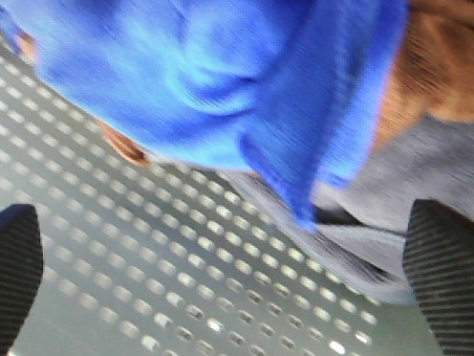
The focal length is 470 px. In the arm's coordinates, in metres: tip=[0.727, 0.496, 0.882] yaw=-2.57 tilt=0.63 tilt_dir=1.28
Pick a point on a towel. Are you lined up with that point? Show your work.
Towel: at (235, 37)
Spot straight below the gripper: (273, 155)
Offset right in the image: about -0.034 m
Offset up in the image: about 0.009 m
Image right, in the arm's axes = (cos(yaw), sin(yaw)) = (cos(-2.57), sin(-2.57)) = (-0.841, -0.541)
Image up, in the arm's axes = (-sin(yaw), cos(yaw)) = (0.541, -0.841)
Move = offset right * image right + offset up * image up = -0.034 * (-0.841, -0.541) + 0.009 * (0.541, -0.841) = (0.033, 0.011) m
Goal = tip + move = (0.727, 0.496) + (0.033, 0.011) = (0.760, 0.507) m
Length of the move = sqrt(0.033^2 + 0.011^2) = 0.035 m
Lined up (within 0.02 m)? 0.035 >= 0.02, so no
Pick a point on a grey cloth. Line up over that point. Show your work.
Grey cloth: at (454, 180)
Spot straight below the gripper: (273, 155)
Offset right in the image: about 0.055 m
Offset up in the image: about -0.033 m
Image right, in the arm's axes = (cos(yaw), sin(yaw)) = (cos(-2.57), sin(-2.57)) = (-0.841, -0.541)
Image up, in the arm's axes = (-sin(yaw), cos(yaw)) = (0.541, -0.841)
Move = offset right * image right + offset up * image up = 0.055 * (-0.841, -0.541) + (-0.033) * (0.541, -0.841) = (-0.064, -0.002) m
Goal = tip + move = (0.727, 0.496) + (-0.064, -0.002) = (0.663, 0.494) m
Length of the move = sqrt((-0.064)^2 + (-0.002)^2) = 0.064 m
Lined up already (within 0.02 m)? 0.064 >= 0.02, so no
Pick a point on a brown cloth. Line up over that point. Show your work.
Brown cloth: at (463, 27)
Spot straight below the gripper: (273, 155)
Offset right in the image: about 0.037 m
Offset up in the image: about 0.019 m
Image right, in the arm's axes = (cos(yaw), sin(yaw)) = (cos(-2.57), sin(-2.57)) = (-0.841, -0.541)
Image up, in the arm's axes = (-sin(yaw), cos(yaw)) = (0.541, -0.841)
Move = offset right * image right + offset up * image up = 0.037 * (-0.841, -0.541) + 0.019 * (0.541, -0.841) = (-0.021, -0.036) m
Goal = tip + move = (0.727, 0.496) + (-0.021, -0.036) = (0.706, 0.460) m
Length of the move = sqrt((-0.021)^2 + (-0.036)^2) = 0.042 m
Lined up already (within 0.02 m)? 0.042 >= 0.02, so no
